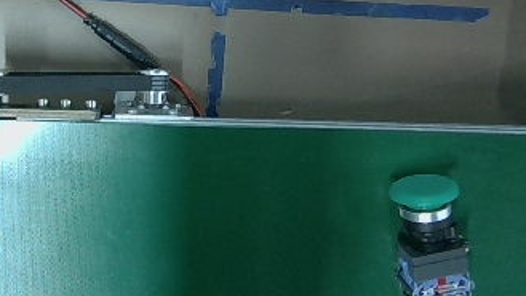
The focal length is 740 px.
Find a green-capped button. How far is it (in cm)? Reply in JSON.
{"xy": [421, 191], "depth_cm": 43.2}
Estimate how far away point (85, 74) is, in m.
0.46
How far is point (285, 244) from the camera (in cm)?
44.4
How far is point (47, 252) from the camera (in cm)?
44.2
